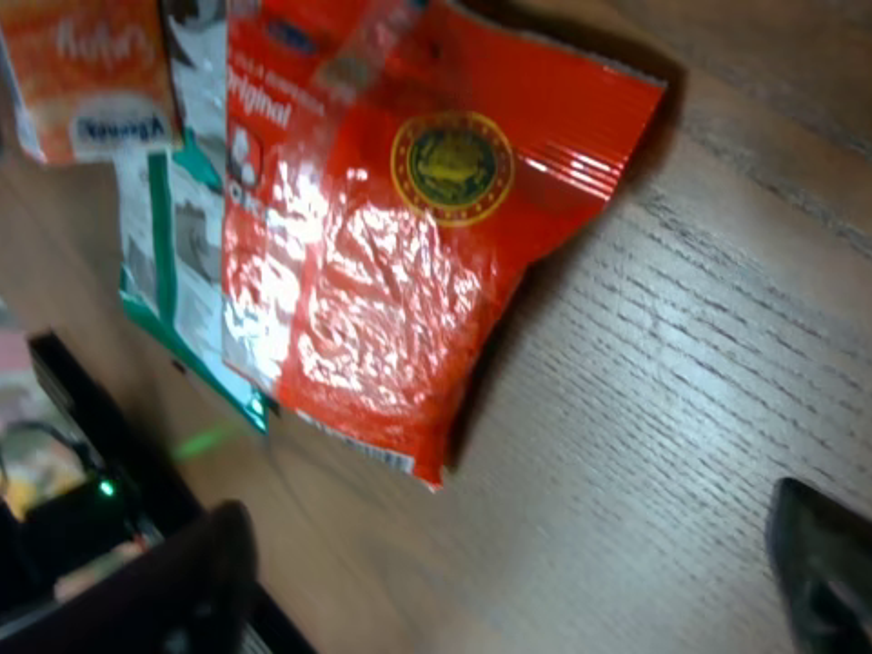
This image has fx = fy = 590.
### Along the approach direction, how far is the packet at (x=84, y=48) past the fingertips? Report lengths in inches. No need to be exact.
6 inches

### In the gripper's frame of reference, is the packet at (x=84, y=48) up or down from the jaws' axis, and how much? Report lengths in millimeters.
up by 74 millimeters

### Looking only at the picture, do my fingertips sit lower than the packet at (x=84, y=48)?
yes

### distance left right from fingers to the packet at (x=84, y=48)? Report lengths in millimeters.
left by 146 millimeters

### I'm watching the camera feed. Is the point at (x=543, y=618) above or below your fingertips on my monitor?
below

